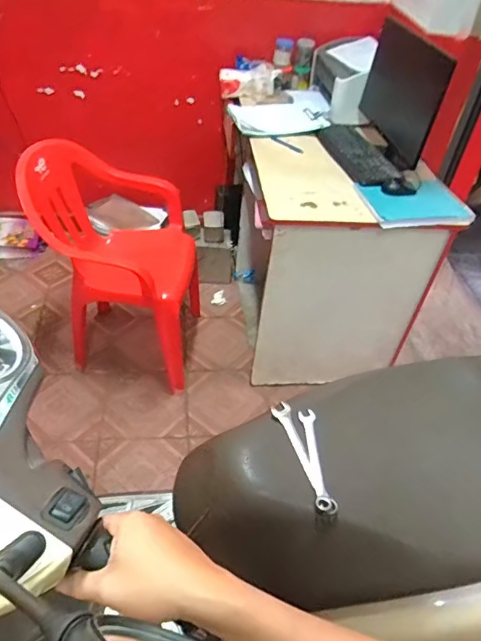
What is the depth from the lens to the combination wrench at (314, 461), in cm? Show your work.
Opposite edges: (304, 413), (328, 514)
Actual size across the view: about 13.8 cm
Size in the image = sqrt((328 - 304)^2 + (514 - 413)^2) = 104 px
Focal length: about 480 px
Depth = focal length * actual size / size in the image = 480 * 13.8 / 104 = 63.7 cm
